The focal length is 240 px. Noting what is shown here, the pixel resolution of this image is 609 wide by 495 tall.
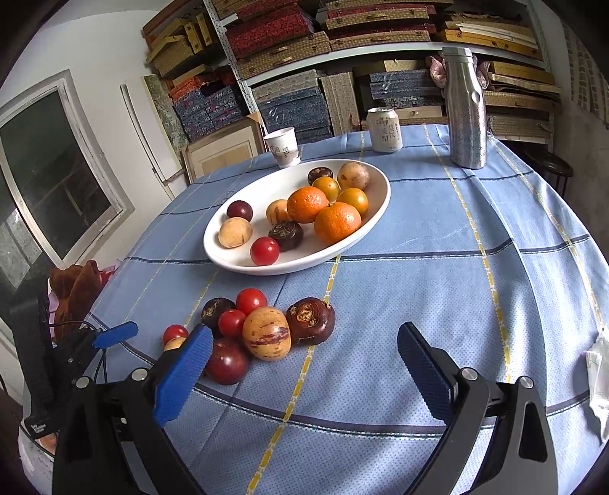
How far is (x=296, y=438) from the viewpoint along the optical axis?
12.1cm

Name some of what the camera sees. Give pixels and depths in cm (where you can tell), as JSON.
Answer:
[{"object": "tan fruit", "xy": [266, 333], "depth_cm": 15.8}, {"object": "dark brown fruit", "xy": [311, 321], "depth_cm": 17.5}, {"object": "dark maroon fruit", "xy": [228, 361], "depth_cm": 15.4}, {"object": "can", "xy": [384, 129], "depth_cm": 39.3}, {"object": "white oval plate", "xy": [236, 262]}, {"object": "steel bottle", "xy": [465, 108], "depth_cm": 25.4}]

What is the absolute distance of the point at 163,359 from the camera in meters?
0.074

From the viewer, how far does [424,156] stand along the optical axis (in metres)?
0.379

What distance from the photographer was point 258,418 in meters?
0.140

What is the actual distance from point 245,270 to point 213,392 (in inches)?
4.70

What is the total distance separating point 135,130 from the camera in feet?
3.599

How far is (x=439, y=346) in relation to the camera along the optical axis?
5.59 inches

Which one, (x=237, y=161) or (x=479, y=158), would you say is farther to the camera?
(x=237, y=161)

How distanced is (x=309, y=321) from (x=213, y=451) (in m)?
0.138

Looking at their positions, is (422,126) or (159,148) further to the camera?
(159,148)

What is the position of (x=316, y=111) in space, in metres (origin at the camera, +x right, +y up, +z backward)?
(0.067, 0.783, -1.186)

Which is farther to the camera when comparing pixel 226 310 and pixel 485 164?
pixel 485 164

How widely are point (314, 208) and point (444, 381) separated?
210 millimetres

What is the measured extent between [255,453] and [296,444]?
0.032 m

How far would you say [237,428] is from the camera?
0.135 metres

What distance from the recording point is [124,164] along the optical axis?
107.0 cm

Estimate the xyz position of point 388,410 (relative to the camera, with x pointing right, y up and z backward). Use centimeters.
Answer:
(5.6, -10.7, -12.1)
